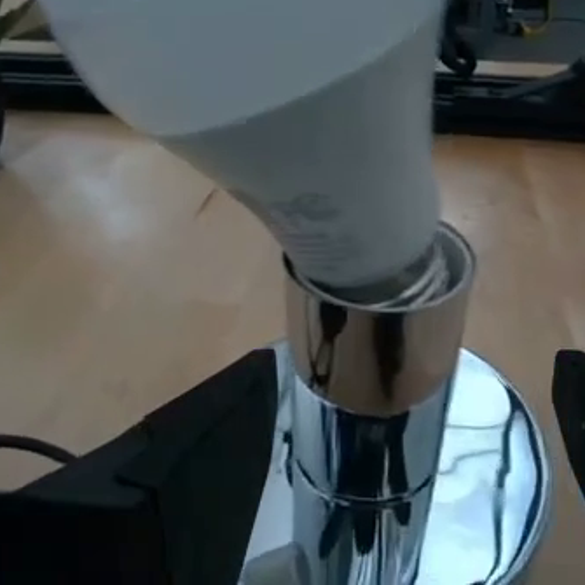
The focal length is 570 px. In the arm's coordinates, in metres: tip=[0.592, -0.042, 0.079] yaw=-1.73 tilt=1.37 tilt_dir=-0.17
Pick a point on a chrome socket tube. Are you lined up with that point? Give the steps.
Chrome socket tube: at (376, 376)
Going straight down, the gripper lands at: (414, 373)
Gap right in the picture: about -0.007 m
Gap up in the picture: about 0.000 m
Picture right, in the arm's axes = (cos(yaw), sin(yaw)) = (cos(-1.73), sin(-1.73)) = (-0.159, -0.987)
Picture up, in the arm's axes = (-sin(yaw), cos(yaw)) = (0.987, -0.159)
Move = gap right * picture right + gap up * picture up = -0.007 * (-0.159, -0.987) + 0.000 * (0.987, -0.159) = (0.001, 0.007) m
Target = tip + move = (0.592, -0.042) + (0.001, 0.007) = (0.593, -0.035) m
Length of the move = sqrt(0.001^2 + 0.007^2) = 0.007 m
Lined up (within 0.02 m)? 0.007 < 0.02, so yes
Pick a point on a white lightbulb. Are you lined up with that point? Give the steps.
White lightbulb: at (273, 79)
Going straight down, the gripper lands at: (414, 373)
Gap right in the picture: about -0.024 m
Gap up in the picture: about -0.010 m (measured parallel to the ground, though from here the point appears above the landing spot)
Picture right, in the arm's axes = (cos(yaw), sin(yaw)) = (cos(-1.73), sin(-1.73)) = (-0.159, -0.987)
Picture up, in the arm's axes = (-sin(yaw), cos(yaw)) = (0.987, -0.159)
Move = gap right * picture right + gap up * picture up = -0.024 * (-0.159, -0.987) + (-0.010) * (0.987, -0.159) = (-0.006, 0.025) m
Target = tip + move = (0.592, -0.042) + (-0.006, 0.025) = (0.586, -0.017) m
Length of the move = sqrt((-0.006)^2 + 0.025^2) = 0.026 m
Lined up (within 0.02 m)? 0.026 >= 0.02, so no
